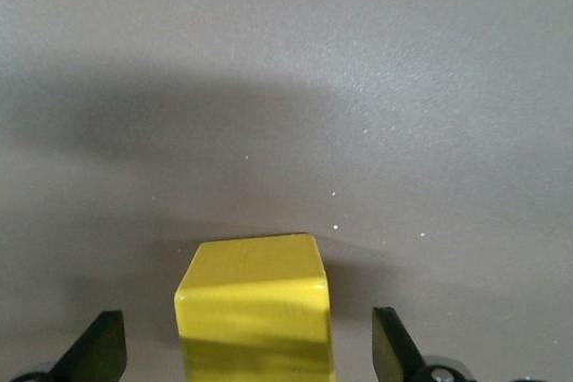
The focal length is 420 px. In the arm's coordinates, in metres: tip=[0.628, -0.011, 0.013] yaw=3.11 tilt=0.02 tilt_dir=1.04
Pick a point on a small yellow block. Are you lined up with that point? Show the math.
Small yellow block: pixel (250, 296)
Going straight down, the gripper lands at: (249, 318)
Offset right in the image ~ 0.003 m
Offset up in the image ~ 0.023 m
Image right, in the arm's axes = (cos(yaw), sin(yaw)) = (cos(3.11), sin(3.11)) = (-1.000, 0.032)
Image up, in the arm's axes = (-sin(yaw), cos(yaw)) = (-0.032, -1.000)
Move = offset right * image right + offset up * image up = 0.003 * (-1.000, 0.032) + 0.023 * (-0.032, -1.000) = (-0.004, -0.023) m
New position = tip + move = (0.628, -0.011) + (-0.004, -0.023) = (0.624, -0.034) m
Distance to move = sqrt((-0.004)**2 + (-0.023)**2) = 0.023 m
Lined up (within 0.02 m)? 0.023 >= 0.02, so no
